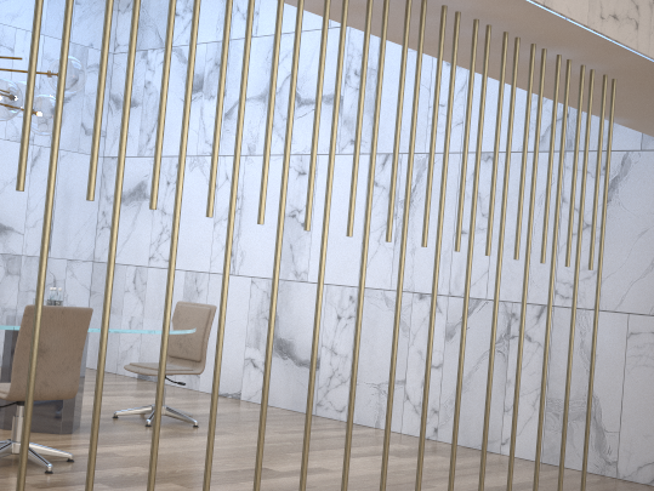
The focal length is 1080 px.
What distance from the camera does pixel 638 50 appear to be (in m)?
5.13

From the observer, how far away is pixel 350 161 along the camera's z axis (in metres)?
10.2

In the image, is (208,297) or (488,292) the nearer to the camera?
(488,292)

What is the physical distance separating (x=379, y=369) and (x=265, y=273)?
67.0 inches

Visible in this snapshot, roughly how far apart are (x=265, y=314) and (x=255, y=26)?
302 centimetres

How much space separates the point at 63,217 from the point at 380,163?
4.22 metres

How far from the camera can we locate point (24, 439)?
2.94m

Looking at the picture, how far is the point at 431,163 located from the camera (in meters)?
4.36

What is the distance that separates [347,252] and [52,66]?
143 inches

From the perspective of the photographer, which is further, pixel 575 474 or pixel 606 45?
pixel 575 474

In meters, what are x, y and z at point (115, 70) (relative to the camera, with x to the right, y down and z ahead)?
(-2.51, -2.08, 12.65)

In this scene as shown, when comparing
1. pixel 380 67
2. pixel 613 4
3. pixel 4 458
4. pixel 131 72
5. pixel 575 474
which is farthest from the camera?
pixel 575 474

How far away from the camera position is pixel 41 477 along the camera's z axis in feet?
20.4

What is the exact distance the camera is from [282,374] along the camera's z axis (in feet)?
34.7

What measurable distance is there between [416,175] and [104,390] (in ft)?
12.2

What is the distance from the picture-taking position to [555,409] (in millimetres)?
8682

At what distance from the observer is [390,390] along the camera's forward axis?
4228 mm

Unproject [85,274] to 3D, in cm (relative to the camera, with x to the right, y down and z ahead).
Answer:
(-285, 34, 1254)

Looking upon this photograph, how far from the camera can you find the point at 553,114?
5.11 m

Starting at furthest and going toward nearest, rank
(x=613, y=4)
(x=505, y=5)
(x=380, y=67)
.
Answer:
(x=613, y=4)
(x=505, y=5)
(x=380, y=67)

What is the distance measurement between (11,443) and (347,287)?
14.0 ft

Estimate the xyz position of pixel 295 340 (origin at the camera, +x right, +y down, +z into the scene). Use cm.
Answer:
(-31, 92, 1049)

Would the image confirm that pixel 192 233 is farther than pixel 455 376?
Yes
